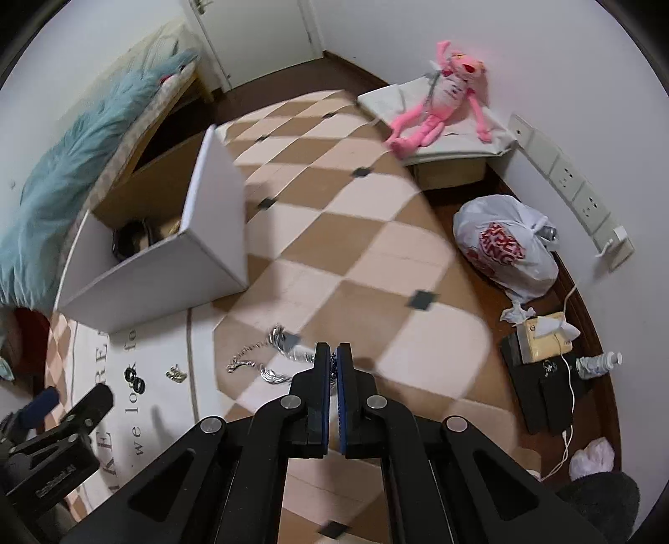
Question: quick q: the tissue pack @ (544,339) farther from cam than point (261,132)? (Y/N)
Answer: Y.

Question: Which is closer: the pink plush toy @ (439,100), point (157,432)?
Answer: point (157,432)

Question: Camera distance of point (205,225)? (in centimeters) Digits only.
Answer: 13

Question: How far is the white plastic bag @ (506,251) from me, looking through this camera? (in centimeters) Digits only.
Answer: 43

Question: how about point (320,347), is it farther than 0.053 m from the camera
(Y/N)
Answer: Y.

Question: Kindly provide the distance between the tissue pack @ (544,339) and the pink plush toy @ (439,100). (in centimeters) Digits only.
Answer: 66

